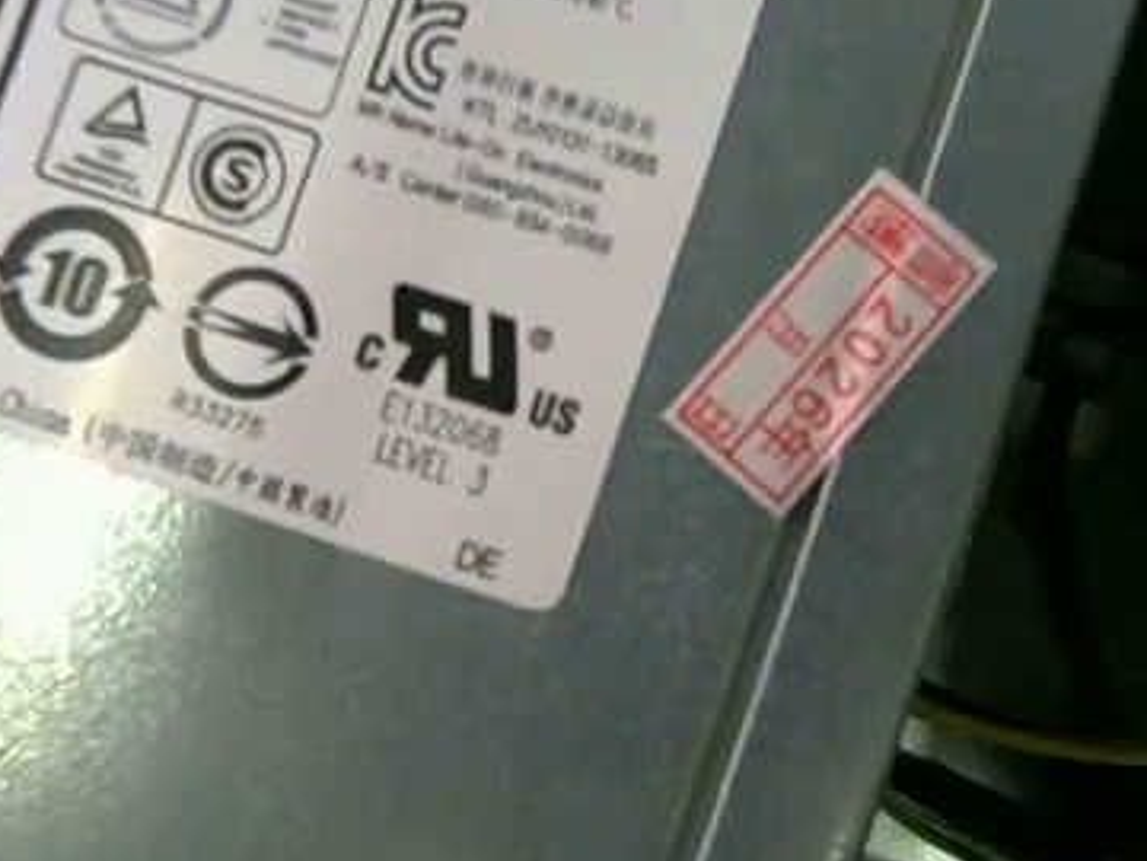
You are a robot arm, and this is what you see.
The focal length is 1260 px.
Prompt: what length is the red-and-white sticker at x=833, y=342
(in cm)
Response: 1.5 centimetres or so.

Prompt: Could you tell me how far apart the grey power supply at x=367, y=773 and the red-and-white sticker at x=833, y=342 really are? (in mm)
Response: Somewhere around 28 millimetres.

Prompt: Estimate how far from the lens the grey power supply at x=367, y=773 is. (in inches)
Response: Close to 2.2 inches.

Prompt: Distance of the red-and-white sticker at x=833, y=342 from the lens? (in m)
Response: It's roughly 0.056 metres from the lens.

